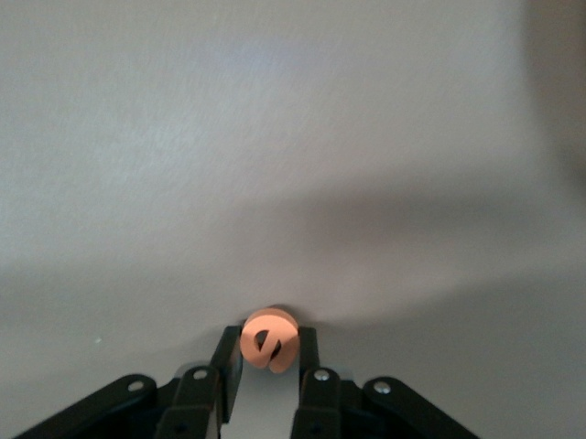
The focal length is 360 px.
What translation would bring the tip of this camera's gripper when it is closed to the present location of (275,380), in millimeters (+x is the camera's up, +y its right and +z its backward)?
(-17, 1, -6)

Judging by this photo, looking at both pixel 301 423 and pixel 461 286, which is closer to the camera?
pixel 301 423

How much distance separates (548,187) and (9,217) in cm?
24.5

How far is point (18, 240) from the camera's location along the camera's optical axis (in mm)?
171

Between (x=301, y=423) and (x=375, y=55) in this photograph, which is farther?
(x=375, y=55)

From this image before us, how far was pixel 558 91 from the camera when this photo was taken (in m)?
0.141

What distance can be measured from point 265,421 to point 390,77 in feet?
0.556

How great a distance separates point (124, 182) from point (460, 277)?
0.157m

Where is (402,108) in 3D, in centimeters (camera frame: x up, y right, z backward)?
(4.7, 4.5, -14.7)

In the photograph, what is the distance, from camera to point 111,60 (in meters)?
0.155

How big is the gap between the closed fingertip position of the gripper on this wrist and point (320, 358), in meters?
0.024

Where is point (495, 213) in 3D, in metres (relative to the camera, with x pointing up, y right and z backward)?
(0.003, 0.086, -0.150)

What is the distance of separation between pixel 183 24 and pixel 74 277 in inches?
5.05

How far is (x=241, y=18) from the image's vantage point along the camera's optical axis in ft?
0.486

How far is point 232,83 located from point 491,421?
0.194 meters

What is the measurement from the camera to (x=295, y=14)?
0.479ft

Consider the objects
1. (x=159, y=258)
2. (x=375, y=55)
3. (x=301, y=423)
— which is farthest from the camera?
(x=159, y=258)

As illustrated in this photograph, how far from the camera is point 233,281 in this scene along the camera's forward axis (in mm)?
164

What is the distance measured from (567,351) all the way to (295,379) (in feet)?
0.403

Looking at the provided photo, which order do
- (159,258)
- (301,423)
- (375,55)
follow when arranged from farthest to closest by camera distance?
1. (159,258)
2. (375,55)
3. (301,423)

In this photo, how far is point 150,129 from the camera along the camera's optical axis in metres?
0.158

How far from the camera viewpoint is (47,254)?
0.170 metres

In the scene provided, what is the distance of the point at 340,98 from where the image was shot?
0.149 m

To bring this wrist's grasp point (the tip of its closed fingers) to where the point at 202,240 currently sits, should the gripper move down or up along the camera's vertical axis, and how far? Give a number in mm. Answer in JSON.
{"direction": "up", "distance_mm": 51}

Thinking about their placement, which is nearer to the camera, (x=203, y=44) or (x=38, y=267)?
(x=203, y=44)

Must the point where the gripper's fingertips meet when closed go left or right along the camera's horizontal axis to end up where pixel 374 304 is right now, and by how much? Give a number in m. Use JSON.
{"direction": "right", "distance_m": 0.047}

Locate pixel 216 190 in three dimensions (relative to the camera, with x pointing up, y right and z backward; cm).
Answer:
(1.4, -3.5, -15.9)
